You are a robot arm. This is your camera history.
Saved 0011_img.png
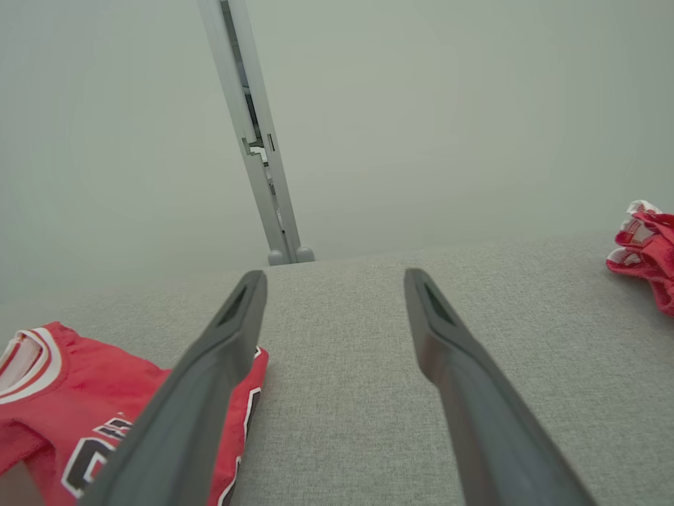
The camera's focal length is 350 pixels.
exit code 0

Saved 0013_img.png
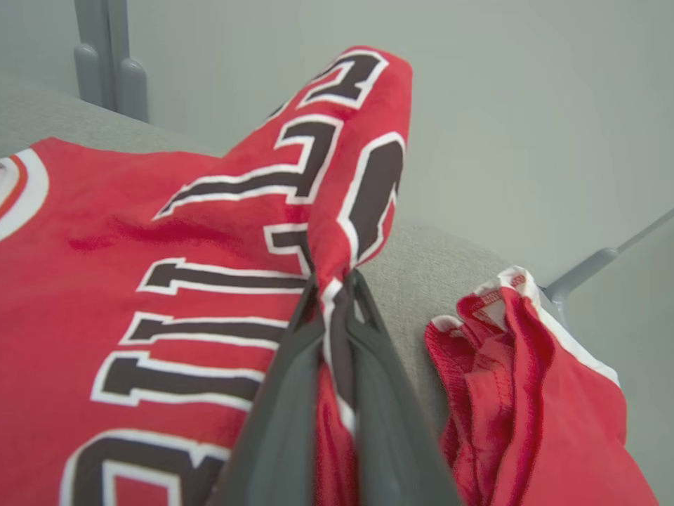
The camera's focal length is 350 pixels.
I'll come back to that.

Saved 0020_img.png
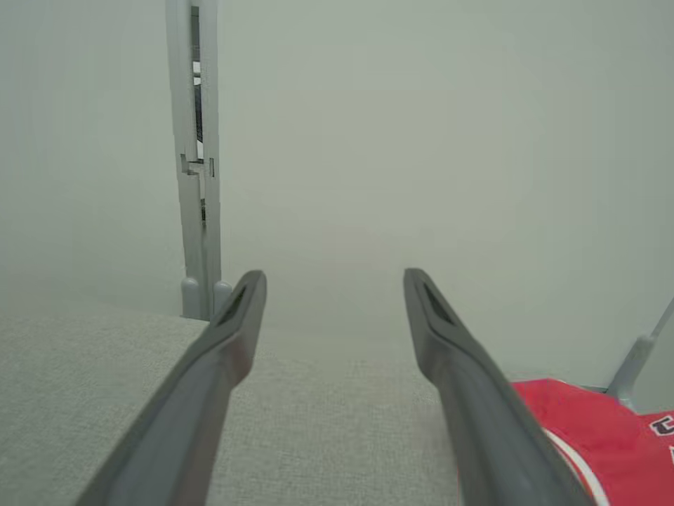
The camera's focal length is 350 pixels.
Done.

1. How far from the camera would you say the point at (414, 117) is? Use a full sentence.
The picture puts the point at (414, 117) at a depth of 0.601 m.
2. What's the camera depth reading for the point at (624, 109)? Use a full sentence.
Along the camera's viewing axis, the point at (624, 109) is 0.595 m out.
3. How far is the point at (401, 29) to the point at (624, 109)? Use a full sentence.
The point at (401, 29) and the point at (624, 109) are 0.406 m apart.
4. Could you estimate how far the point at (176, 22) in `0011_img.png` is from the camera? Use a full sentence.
The z-distance from the camera to the point at (176, 22) in `0011_img.png` is 0.619 m.
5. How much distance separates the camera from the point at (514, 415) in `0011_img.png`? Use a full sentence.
The point at (514, 415) in `0011_img.png` lies at roughly 0.065 m from the camera.
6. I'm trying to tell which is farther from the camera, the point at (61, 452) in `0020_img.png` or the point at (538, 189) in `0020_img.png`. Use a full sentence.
Between the point at (538, 189) in `0020_img.png` and the point at (61, 452) in `0020_img.png`, the one that lies farther from the camera is the point at (538, 189) in `0020_img.png`.
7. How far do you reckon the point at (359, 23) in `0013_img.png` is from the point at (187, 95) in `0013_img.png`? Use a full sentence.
The vector from the point at (359, 23) in `0013_img.png` to the point at (187, 95) in `0013_img.png` has a length of 0.289 m.
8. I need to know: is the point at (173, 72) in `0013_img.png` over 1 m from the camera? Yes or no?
No.
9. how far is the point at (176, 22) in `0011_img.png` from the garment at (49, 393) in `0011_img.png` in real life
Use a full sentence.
The point at (176, 22) in `0011_img.png` lies at a distance from the garment at (49, 393) in `0011_img.png` of about 0.669 m.
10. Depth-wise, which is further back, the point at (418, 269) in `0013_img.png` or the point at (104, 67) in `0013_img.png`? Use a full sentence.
Given the point at (418, 269) in `0013_img.png` and the point at (104, 67) in `0013_img.png`, the farther one from the lens is the point at (104, 67) in `0013_img.png`.
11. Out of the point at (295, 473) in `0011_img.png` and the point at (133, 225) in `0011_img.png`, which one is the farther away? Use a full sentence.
Measured from the camera, the farther of the point at (295, 473) in `0011_img.png` and the point at (133, 225) in `0011_img.png` is the point at (133, 225) in `0011_img.png`.
